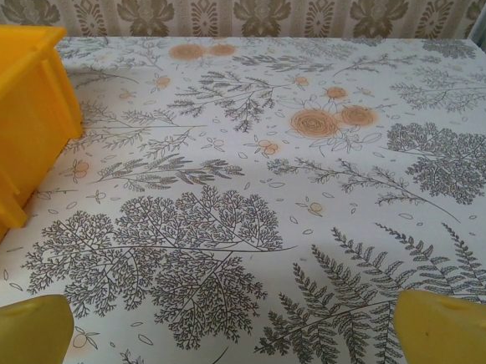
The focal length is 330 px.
[request] As viewed from the wrist camera, by how much is the orange-yellow bin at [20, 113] above or below the gripper's line? In millimeters, please.
[reply] 26 mm up.
[request] distance left right from fingers to the orange-yellow bin? In millimeters, please.
[reply] 130 mm to the left.
[request] Determine if the end effector, advanced 70 mm along its pointing direction, would still be short of the orange-yellow bin.
[reply] Yes.
